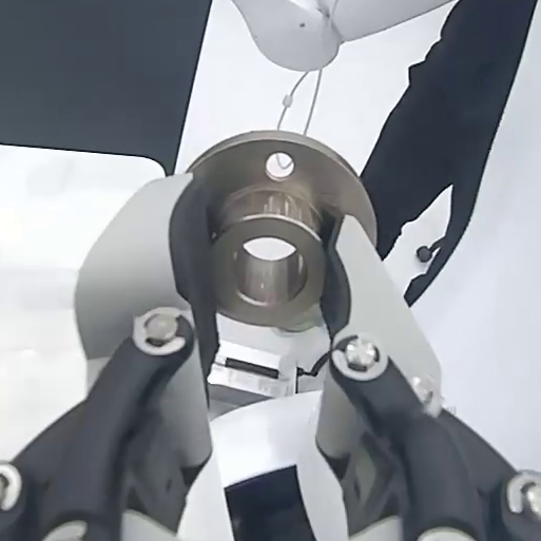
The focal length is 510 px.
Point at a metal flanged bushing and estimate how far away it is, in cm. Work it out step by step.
Location: (274, 191)
Opposite edges: (270, 132), (308, 324)
Size in pixels = √((308 - 270)² + (324 - 132)²) = 196 px
Actual size ≈ 5.1 cm
Depth = focal length · actual size / size in pixels = 510 · 5.1 / 196 = 13.3 cm
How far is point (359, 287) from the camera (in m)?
0.10
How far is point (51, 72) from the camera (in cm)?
117.0
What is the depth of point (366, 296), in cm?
10.3
